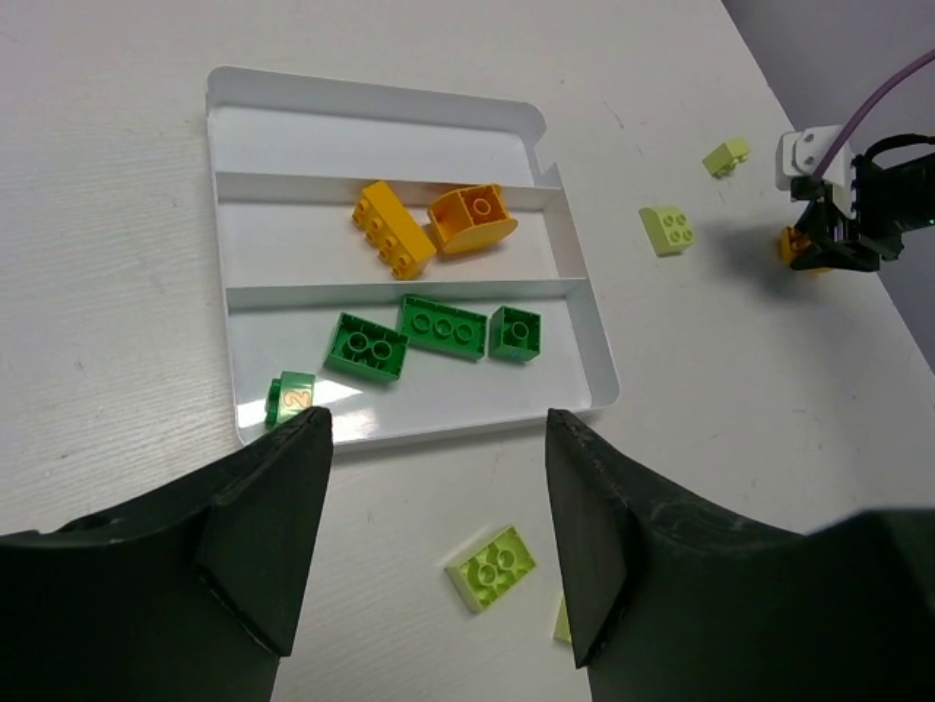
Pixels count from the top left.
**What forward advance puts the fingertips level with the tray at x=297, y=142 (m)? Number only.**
0.307

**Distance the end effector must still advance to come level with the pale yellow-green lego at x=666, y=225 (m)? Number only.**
0.339

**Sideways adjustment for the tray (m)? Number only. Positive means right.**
-0.115

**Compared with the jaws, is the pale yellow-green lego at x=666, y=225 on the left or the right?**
right

